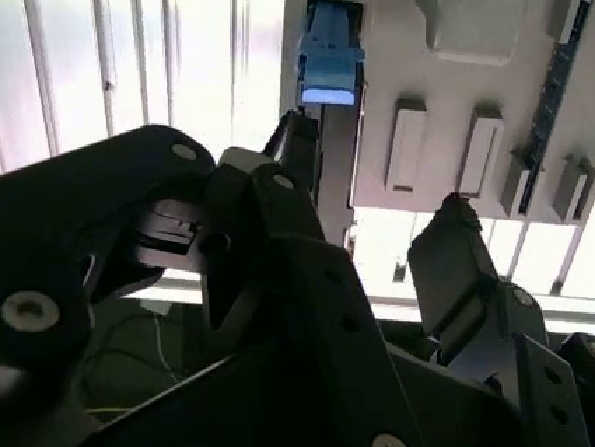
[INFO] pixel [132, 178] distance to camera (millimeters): 92
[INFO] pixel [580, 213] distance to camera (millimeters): 340
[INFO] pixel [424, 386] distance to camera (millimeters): 85
